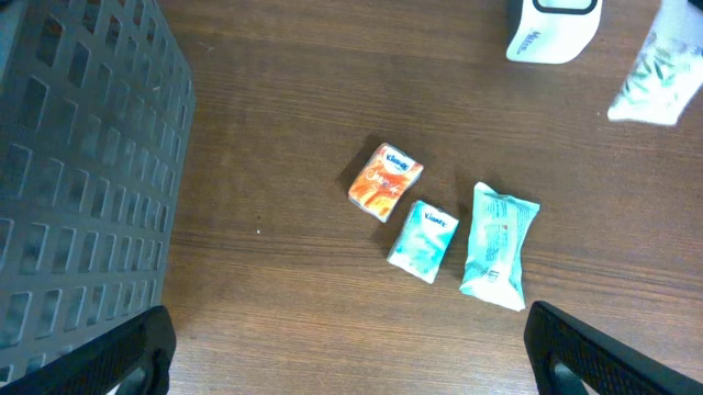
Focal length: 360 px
The approach-axis offset between the TCP and the small orange box located at column 389, row 175 is 296 millimetres.
To line up with the small orange box located at column 389, row 175, the gripper must shift right.
